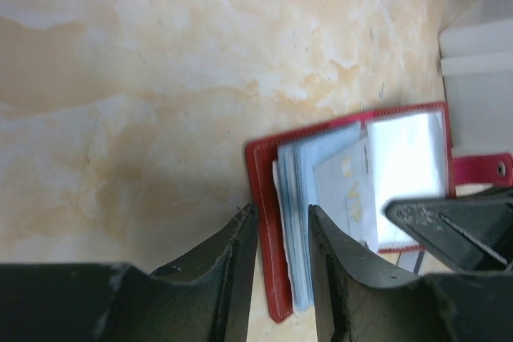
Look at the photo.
Should the end effector go left or right so it's aligned with the red cover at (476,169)?
My answer: right.

How far forward, along the gripper's axis, is the red cover from the tips of the jaws?
About 0.051 meters.

